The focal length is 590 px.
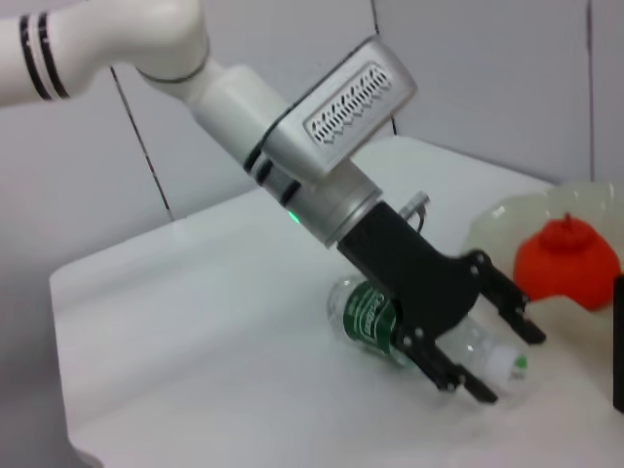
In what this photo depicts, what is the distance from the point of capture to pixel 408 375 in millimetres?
492

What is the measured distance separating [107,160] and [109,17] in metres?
0.52

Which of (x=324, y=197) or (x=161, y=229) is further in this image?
(x=161, y=229)

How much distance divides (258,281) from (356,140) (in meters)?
0.37

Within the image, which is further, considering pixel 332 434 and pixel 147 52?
pixel 332 434

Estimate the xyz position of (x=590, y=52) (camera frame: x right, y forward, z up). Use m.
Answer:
(0.278, 0.609, 0.187)

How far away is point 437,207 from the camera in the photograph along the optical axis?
752 millimetres

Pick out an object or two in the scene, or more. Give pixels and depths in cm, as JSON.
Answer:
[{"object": "orange", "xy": [567, 257], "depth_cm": 49.9}]

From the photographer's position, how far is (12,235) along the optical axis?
831 millimetres

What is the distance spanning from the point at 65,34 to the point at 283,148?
0.16 meters

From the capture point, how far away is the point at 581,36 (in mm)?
611

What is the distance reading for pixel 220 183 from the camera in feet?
3.12

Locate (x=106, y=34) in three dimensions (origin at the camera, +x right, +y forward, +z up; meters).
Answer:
(-0.133, 0.374, 0.126)

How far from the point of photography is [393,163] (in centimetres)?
91.7

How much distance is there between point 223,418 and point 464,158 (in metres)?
0.54

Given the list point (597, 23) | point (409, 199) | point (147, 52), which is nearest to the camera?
point (147, 52)

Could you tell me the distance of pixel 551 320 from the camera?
1.582 feet

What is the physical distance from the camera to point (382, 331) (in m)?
0.48
